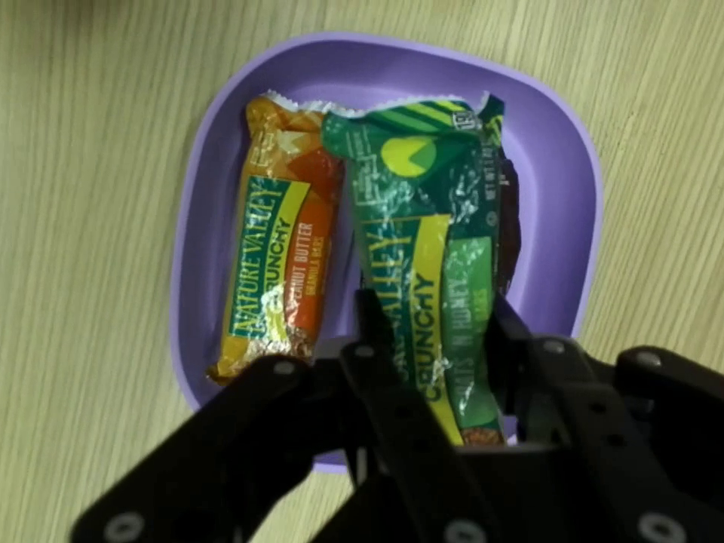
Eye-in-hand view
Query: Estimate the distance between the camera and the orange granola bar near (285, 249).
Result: The estimated depth of the orange granola bar near (285, 249) from the camera is 222 millimetres.
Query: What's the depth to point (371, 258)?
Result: Along the camera's viewing axis, point (371, 258) is 149 millimetres out.
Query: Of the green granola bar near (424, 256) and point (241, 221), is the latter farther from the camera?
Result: Yes.
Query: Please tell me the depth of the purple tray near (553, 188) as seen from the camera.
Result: The purple tray near (553, 188) sits 271 millimetres from the camera.
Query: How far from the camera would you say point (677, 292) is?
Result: The camera's distance to point (677, 292) comes out to 310 millimetres.
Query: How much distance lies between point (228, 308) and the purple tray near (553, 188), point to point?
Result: Measured point to point, point (228, 308) and the purple tray near (553, 188) are 164 millimetres apart.
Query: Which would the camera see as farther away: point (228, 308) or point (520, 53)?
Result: Of the two, point (228, 308) and point (520, 53), the farther is point (520, 53).
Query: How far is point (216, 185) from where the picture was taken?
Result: From where the picture was taken, point (216, 185) is about 231 millimetres away.
